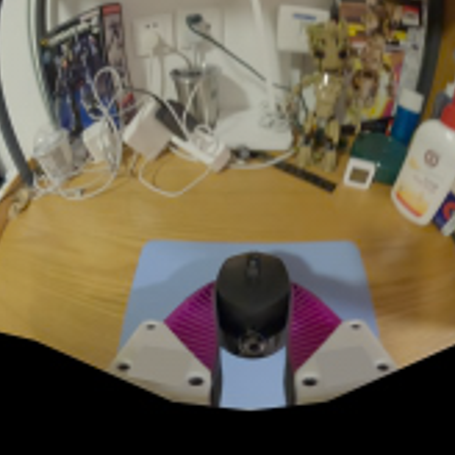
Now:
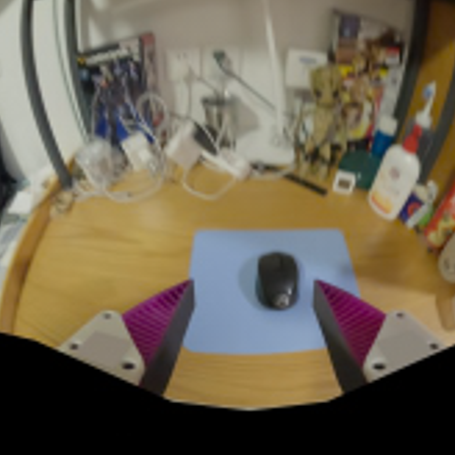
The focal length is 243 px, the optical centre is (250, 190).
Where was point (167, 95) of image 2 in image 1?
[136, 73]
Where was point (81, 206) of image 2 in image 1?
[36, 205]
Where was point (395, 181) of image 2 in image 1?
[432, 169]
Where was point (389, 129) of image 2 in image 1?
[414, 105]
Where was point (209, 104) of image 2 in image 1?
[180, 76]
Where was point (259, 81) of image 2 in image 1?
[245, 49]
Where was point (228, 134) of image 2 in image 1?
[203, 112]
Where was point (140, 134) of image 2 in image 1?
[102, 119]
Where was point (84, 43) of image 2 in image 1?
[52, 25]
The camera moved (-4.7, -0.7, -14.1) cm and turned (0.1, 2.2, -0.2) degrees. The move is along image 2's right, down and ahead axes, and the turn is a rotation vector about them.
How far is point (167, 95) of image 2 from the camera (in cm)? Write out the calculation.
Match in image 1: (136, 73)
Lens distortion: too large to triangulate
Depth by eye ≈ 57.4 cm
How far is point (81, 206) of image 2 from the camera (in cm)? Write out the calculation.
Match in image 1: (36, 205)
Lens distortion: too large to triangulate
Depth by eye ≈ 45.6 cm
